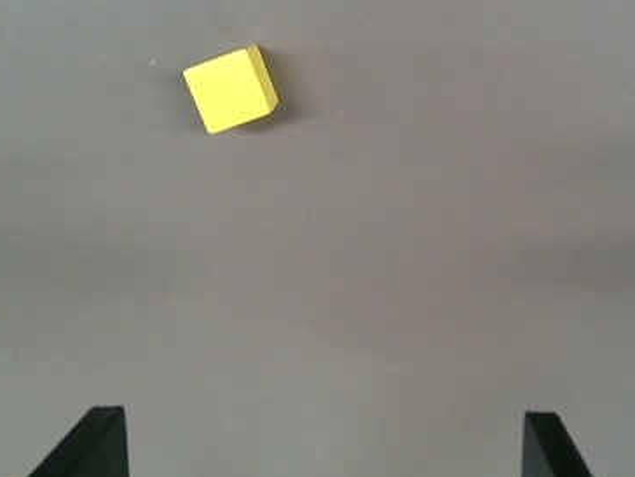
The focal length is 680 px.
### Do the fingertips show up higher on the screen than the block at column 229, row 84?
nope

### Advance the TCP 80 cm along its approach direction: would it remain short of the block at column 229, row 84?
nope

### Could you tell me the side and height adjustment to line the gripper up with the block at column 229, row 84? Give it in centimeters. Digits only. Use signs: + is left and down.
(9, -9)

